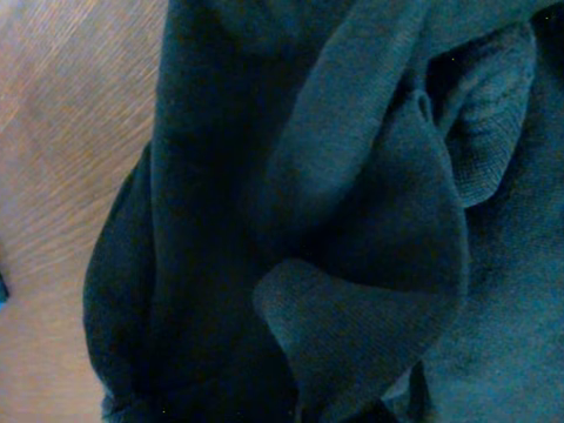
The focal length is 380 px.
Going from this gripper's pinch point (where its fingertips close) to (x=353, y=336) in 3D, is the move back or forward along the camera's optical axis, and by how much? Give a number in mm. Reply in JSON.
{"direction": "back", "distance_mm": 18}

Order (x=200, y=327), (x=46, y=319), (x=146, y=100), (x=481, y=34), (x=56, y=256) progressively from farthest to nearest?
(x=46, y=319) > (x=56, y=256) > (x=146, y=100) > (x=200, y=327) > (x=481, y=34)

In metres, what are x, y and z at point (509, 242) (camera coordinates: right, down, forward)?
(0.053, 0.007, 0.085)

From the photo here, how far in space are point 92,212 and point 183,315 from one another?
0.18 metres

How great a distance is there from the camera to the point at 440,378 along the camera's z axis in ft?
0.33

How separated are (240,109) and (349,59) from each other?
5.0cm

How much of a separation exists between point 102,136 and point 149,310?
157 millimetres

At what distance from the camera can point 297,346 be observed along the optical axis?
0.08 m

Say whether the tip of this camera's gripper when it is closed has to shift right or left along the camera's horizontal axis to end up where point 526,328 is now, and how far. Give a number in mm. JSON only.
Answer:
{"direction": "right", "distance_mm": 50}

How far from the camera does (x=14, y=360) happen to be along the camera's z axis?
0.42 metres

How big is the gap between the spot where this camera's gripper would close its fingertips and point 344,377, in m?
0.03

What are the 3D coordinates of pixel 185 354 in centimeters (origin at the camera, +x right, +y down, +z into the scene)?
(-2.6, 3.9, 10.7)

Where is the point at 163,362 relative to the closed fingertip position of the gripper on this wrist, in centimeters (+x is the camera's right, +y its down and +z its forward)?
(-4.0, 0.6, 1.1)

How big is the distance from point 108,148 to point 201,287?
15.4cm

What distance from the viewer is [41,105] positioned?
259 millimetres

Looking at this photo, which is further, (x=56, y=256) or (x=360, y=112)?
(x=56, y=256)

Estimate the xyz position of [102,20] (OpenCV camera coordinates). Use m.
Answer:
(-0.092, -0.099, 0.204)

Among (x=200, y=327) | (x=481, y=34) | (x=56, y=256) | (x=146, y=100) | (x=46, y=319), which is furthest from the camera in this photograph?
(x=46, y=319)

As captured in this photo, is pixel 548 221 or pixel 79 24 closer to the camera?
pixel 548 221

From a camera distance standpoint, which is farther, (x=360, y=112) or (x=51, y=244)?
(x=51, y=244)

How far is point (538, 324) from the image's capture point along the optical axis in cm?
8.4

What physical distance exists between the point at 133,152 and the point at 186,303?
13.6cm

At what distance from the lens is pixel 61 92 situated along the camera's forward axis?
24.2 cm

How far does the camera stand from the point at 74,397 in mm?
363

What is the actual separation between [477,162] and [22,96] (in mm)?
293

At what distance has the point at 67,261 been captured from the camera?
0.974ft

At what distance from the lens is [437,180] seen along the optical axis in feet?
0.26
